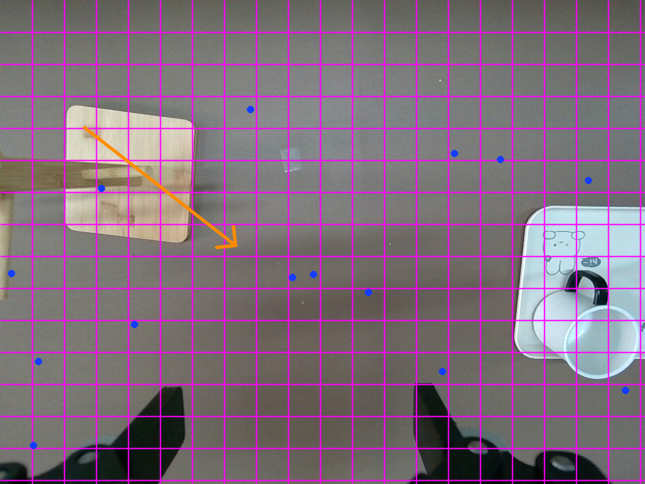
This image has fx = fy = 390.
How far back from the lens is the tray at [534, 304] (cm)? 55.1
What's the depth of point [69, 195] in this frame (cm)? 50.8
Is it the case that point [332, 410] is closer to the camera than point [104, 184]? no
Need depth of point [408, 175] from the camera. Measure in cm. 51.9
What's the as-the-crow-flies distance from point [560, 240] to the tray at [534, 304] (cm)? 9.6
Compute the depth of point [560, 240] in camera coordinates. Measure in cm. 53.8
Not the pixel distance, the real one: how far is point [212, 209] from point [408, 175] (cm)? 26.6
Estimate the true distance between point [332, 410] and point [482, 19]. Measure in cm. 56.8
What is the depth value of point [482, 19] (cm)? 48.8
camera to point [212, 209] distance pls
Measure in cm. 52.1
